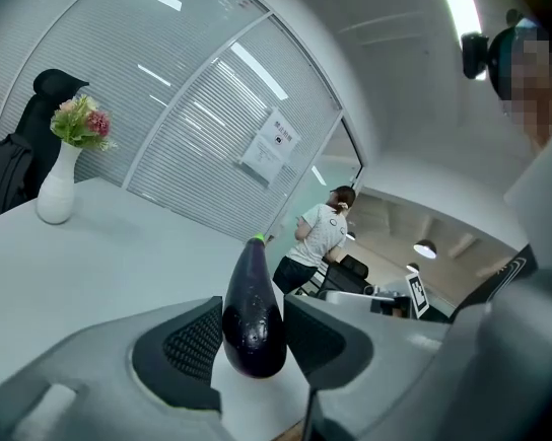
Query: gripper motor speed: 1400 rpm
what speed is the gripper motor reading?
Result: the gripper motor is reading 1400 rpm.
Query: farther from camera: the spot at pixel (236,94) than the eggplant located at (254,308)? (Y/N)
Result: Y
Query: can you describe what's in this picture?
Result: a gripper is at an eggplant over a pale table in an office, with a vase of flowers to the left and people in the background and at the right edge.
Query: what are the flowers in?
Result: a vase
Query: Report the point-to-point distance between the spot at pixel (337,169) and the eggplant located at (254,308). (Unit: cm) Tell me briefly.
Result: Straight line: 204 cm.
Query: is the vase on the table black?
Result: no, the vase is white
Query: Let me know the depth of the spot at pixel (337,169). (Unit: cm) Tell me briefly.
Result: It's about 185 cm away.
